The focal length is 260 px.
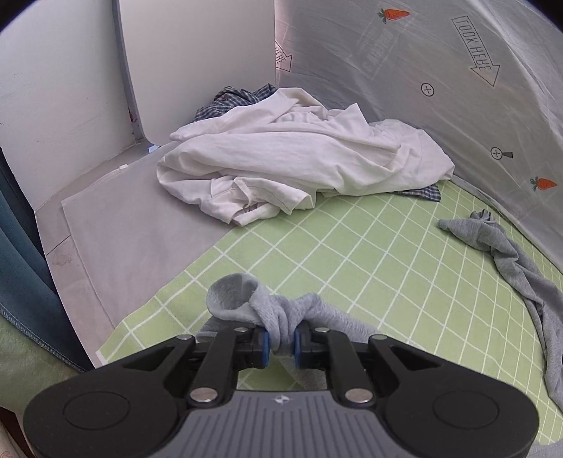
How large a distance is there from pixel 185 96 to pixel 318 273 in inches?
16.78

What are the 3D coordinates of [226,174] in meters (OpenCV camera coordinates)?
(-0.075, -0.112, 0.345)

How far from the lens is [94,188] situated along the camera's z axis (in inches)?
14.43

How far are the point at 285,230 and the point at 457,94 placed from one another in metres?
0.45

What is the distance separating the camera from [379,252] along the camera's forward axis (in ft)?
1.08

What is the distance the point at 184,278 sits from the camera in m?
0.28

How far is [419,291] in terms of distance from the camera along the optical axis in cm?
29.7

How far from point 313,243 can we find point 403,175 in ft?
0.68

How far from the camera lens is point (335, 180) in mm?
332

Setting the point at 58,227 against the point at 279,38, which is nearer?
the point at 58,227

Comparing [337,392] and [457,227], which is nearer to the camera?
[337,392]

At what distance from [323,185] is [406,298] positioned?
0.585ft

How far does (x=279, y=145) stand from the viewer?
324 mm

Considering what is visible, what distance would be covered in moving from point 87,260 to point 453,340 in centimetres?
48.1

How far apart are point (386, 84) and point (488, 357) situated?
1.812ft

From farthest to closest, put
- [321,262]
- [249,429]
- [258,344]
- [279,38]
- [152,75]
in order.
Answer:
1. [279,38]
2. [152,75]
3. [321,262]
4. [258,344]
5. [249,429]

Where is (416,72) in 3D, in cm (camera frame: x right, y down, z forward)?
(27.7, -37.6, 38.4)

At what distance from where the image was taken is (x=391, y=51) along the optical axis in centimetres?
39.1

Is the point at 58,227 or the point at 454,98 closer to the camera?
the point at 58,227

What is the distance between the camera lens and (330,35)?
0.45 m

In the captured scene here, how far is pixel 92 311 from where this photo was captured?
9.73 inches

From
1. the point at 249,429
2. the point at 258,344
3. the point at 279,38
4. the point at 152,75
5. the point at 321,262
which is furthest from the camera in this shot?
the point at 279,38

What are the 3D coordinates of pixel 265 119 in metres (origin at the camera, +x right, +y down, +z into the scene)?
(-0.025, -0.220, 0.381)
